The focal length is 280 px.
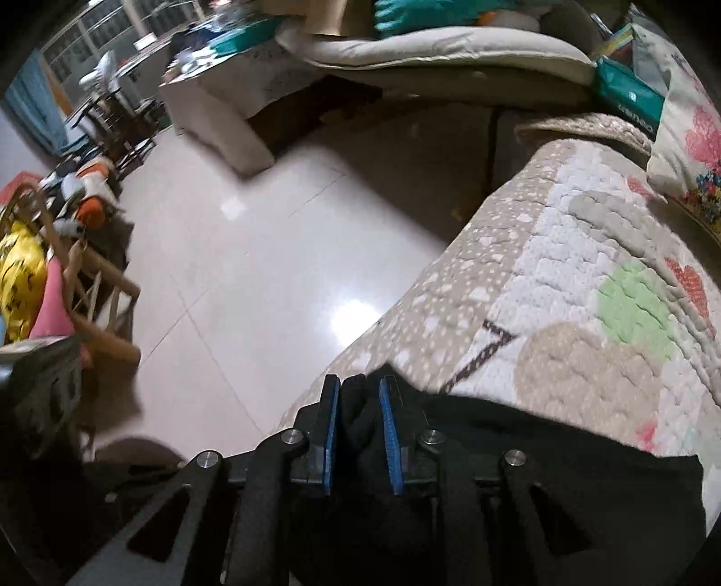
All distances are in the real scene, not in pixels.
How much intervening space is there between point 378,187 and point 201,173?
2.619ft

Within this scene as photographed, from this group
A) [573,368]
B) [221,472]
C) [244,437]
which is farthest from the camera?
[244,437]

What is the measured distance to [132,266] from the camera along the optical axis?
776 mm

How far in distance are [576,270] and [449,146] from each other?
0.761 m

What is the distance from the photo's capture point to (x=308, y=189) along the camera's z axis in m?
0.740

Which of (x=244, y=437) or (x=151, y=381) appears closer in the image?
(x=244, y=437)

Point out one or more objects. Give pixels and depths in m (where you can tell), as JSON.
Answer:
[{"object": "quilted bed cover", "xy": [563, 280], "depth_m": 0.154}, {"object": "cushioned bench", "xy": [428, 49]}, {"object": "black pants", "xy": [563, 455], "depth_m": 0.091}, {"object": "glossy tiled floor", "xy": [253, 252], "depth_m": 0.678}]

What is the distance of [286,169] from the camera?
806 millimetres

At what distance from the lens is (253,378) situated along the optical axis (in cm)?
53.9

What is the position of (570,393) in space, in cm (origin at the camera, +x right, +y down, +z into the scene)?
(12.7, 4.9, 12.3)

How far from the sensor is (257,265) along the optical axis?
2.151 feet

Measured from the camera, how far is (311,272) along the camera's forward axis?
0.620 metres

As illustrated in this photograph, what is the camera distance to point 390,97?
911mm

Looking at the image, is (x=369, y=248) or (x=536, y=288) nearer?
(x=536, y=288)

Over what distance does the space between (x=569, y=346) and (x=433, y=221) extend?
53.7cm

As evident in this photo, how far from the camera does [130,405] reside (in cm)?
55.0

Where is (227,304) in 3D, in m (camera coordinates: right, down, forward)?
(-0.313, -0.015, 0.623)

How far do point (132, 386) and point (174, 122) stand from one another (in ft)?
5.402
